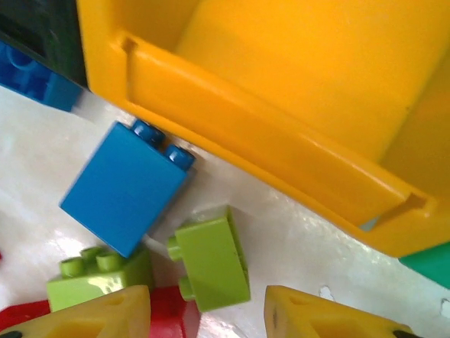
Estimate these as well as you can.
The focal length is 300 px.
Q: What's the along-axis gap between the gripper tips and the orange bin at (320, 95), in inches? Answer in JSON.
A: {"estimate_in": 2}
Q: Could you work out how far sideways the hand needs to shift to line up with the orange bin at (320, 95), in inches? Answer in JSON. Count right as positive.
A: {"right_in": 2}
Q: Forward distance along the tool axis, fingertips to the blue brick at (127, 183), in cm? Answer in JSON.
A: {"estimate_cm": 3}
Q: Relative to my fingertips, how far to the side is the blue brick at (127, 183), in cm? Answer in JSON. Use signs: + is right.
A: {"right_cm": -3}
